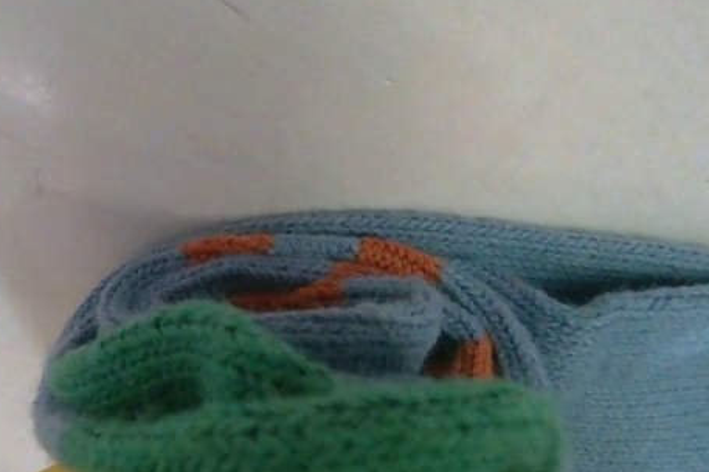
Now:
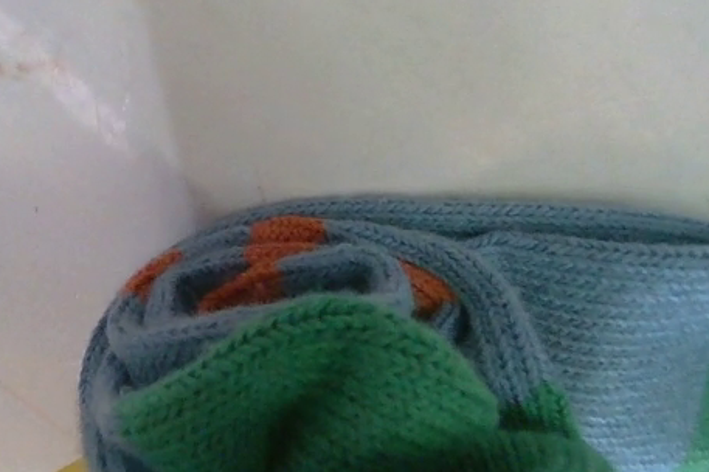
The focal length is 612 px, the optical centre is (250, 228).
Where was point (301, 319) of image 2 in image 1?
moved
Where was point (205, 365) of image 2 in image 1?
moved
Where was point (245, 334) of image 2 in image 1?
moved
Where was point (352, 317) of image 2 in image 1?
moved
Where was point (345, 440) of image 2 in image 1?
moved
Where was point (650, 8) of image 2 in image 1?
out of view
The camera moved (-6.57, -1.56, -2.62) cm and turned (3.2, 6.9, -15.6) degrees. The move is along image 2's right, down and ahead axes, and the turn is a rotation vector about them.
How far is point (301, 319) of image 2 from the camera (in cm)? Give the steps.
Match in image 1: it moved, so can't triangulate
Depth by eye: about 6.8 cm
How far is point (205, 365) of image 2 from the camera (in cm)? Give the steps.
Match in image 1: it moved, so can't triangulate
Depth by eye: about 6.7 cm
